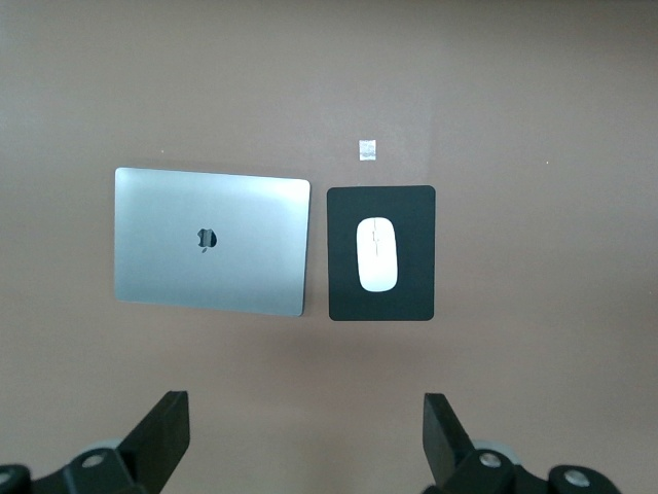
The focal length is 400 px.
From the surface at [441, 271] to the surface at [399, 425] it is 26.2 cm.
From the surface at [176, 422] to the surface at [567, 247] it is 61.4 cm.
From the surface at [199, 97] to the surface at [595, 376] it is 74.5 cm.
